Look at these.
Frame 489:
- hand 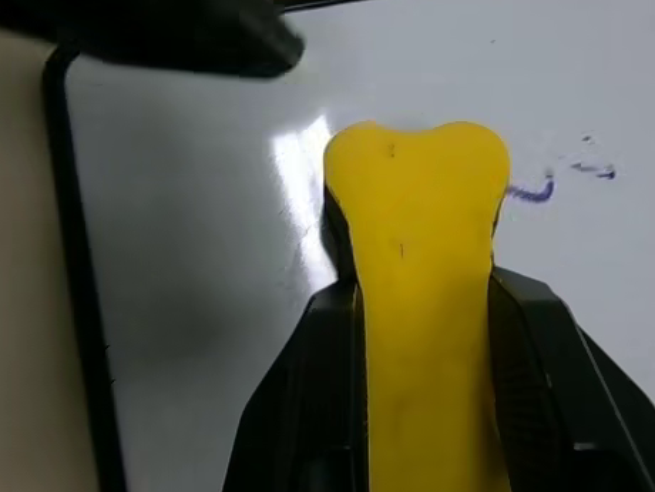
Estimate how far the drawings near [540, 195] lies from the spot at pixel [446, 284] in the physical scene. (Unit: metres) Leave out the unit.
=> 0.044
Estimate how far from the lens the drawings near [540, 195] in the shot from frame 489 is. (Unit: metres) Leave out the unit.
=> 0.126
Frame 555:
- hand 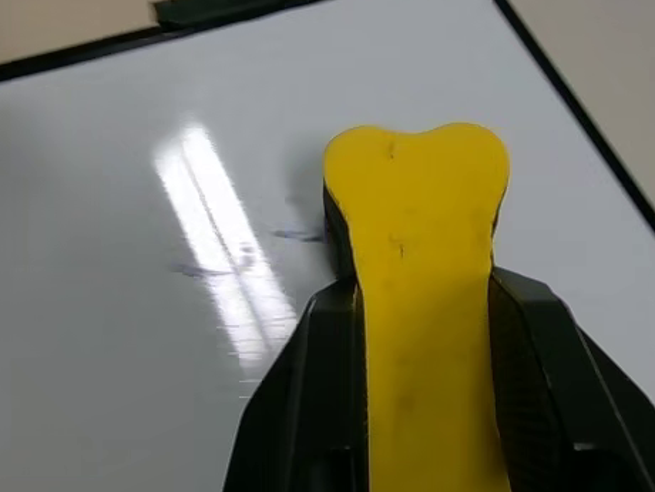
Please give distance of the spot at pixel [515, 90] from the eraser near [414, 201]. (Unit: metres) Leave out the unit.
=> 0.062
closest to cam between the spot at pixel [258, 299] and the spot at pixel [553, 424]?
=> spot at pixel [553, 424]
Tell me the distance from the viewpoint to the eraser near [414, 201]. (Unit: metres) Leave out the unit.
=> 0.099
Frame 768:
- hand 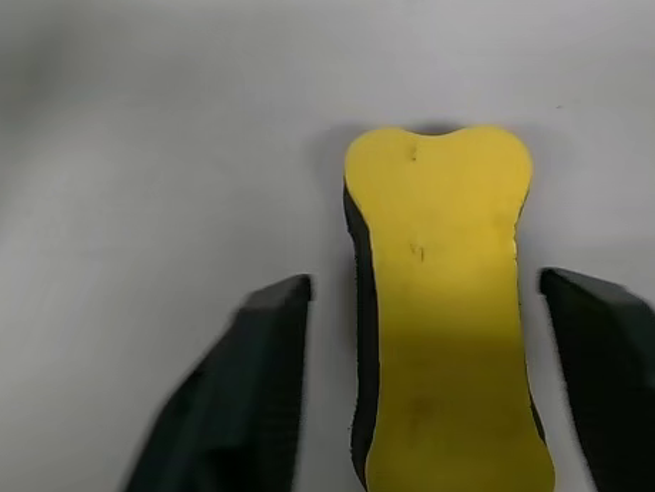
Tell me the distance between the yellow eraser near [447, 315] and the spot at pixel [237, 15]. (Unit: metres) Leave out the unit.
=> 0.084
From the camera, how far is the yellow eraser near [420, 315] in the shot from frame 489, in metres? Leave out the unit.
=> 0.094
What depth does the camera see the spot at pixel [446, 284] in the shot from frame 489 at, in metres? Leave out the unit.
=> 0.097
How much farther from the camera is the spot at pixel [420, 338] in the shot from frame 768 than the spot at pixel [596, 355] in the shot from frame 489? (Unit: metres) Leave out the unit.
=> 0.027
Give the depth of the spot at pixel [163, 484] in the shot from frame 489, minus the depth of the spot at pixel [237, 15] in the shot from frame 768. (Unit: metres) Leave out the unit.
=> -0.030
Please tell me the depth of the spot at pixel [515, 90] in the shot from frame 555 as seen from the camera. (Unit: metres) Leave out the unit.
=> 0.141
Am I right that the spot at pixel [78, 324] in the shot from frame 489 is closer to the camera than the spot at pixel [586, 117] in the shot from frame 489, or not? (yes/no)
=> yes
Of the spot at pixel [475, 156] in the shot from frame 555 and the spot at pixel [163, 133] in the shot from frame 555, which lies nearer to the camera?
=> spot at pixel [475, 156] in the shot from frame 555
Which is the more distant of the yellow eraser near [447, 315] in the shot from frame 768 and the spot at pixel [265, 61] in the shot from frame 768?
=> spot at pixel [265, 61] in the shot from frame 768
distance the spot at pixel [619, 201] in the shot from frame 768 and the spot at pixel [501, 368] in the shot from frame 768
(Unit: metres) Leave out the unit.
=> 0.053
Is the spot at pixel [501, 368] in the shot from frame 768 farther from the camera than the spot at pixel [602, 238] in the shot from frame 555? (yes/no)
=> no
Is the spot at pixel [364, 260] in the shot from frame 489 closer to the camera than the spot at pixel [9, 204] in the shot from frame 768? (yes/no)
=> yes
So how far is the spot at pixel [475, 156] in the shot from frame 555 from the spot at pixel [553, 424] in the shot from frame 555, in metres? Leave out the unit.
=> 0.054
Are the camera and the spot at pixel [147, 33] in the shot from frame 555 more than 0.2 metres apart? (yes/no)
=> no
